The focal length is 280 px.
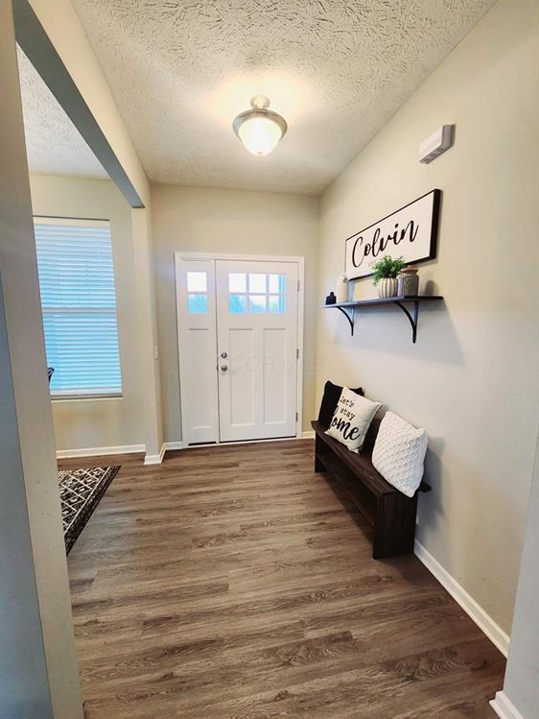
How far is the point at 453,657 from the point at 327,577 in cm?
58

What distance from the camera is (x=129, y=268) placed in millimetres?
2839

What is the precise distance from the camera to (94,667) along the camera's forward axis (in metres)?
1.12

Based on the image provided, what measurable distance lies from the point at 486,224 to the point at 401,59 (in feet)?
3.34

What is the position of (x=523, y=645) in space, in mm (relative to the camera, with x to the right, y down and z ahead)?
(856, 966, 946)

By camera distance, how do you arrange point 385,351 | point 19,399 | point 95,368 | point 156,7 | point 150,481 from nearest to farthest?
point 19,399 < point 156,7 < point 385,351 < point 150,481 < point 95,368

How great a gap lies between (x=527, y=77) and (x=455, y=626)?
2.32 metres

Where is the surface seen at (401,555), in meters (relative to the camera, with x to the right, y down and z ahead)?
(0.79, 1.18, 1.69)

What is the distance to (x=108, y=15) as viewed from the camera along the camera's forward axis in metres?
1.26

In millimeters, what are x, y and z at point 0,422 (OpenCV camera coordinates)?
(-622, 147, 643)

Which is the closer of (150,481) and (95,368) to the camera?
(150,481)

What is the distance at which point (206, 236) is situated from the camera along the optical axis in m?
2.90

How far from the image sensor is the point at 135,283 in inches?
106

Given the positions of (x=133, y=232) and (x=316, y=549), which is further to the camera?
(x=133, y=232)

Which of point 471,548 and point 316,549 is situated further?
point 316,549

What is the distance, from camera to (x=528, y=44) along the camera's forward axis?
42.6 inches

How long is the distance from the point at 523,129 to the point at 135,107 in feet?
6.81

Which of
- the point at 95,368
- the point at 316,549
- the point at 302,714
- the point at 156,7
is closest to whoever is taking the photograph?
the point at 302,714

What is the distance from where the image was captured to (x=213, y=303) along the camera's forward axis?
2964mm

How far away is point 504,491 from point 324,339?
2.07 metres

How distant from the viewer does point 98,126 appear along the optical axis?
149cm

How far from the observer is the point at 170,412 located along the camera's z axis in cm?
304

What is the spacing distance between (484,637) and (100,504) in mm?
2427
